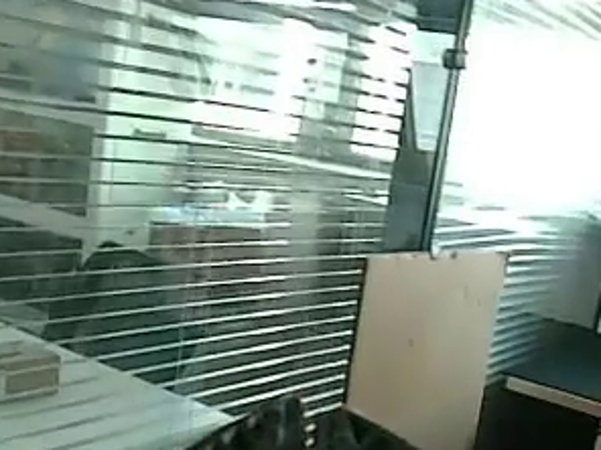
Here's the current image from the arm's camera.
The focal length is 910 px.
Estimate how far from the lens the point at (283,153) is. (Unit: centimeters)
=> Depth: 106 cm.
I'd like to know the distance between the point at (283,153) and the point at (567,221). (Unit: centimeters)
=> Somewhere around 90 cm.
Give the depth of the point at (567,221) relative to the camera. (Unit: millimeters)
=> 1773 mm, roughly.
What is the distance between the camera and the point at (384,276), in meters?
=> Close to 1.23 m.
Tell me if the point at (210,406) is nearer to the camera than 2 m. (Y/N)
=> Y.
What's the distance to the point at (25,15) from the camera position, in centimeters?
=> Close to 78 cm.
